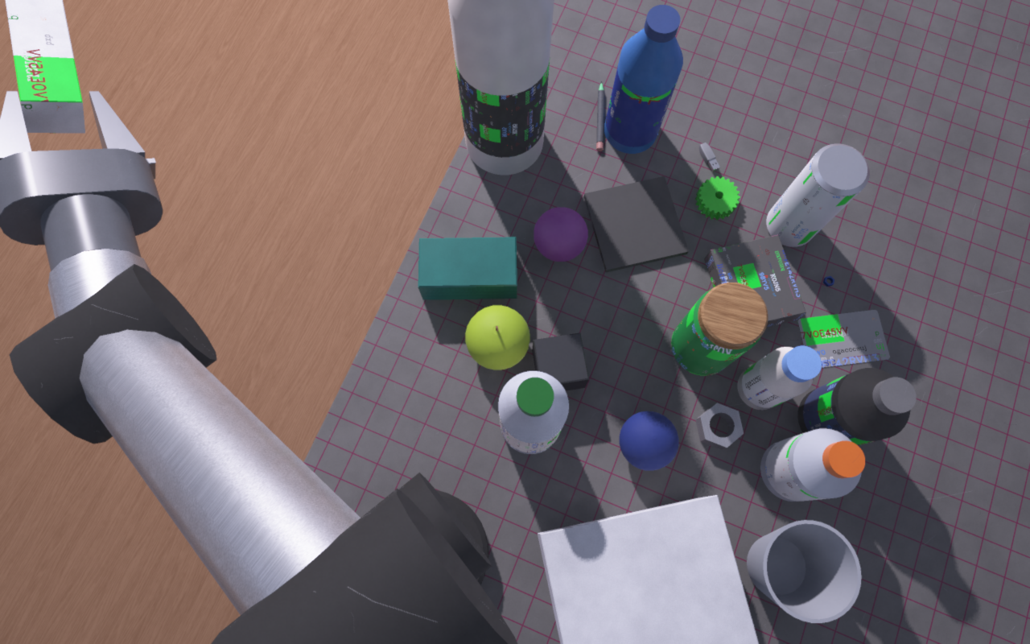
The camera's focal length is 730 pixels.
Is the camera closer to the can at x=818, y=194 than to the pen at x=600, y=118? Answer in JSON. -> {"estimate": true}
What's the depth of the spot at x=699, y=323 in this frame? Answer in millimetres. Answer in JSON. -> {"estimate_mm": 649}
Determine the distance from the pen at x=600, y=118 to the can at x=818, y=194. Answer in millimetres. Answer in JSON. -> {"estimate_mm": 261}
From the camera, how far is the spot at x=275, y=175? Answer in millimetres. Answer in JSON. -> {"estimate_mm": 1805}
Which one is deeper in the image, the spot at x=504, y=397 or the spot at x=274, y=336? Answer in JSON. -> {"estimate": "spot at x=274, y=336"}
